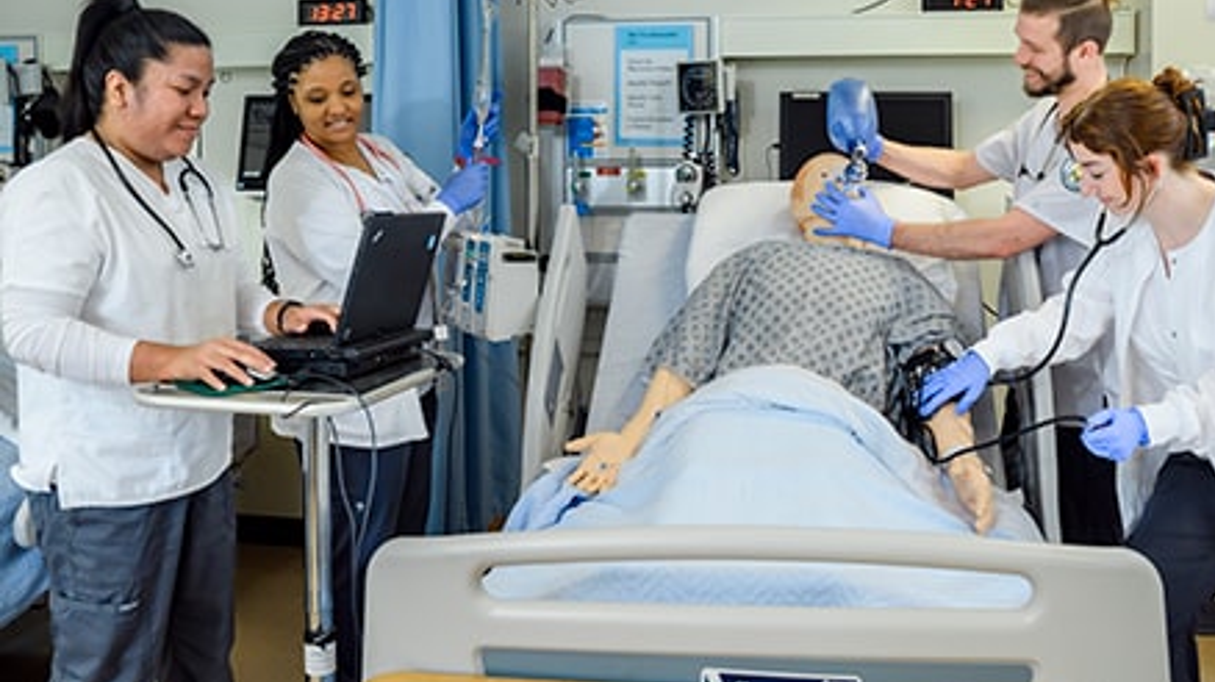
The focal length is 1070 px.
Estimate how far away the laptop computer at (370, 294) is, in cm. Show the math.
Edges: (443, 215), (295, 389)
Physical size: about 32.4 cm
Apparent size = sqrt((443 - 295)^2 + (389 - 215)^2) = 228 px
Distance from the camera = focal length * physical size / apparent size = 1070 * 32.4 / 228 = 152.1 cm
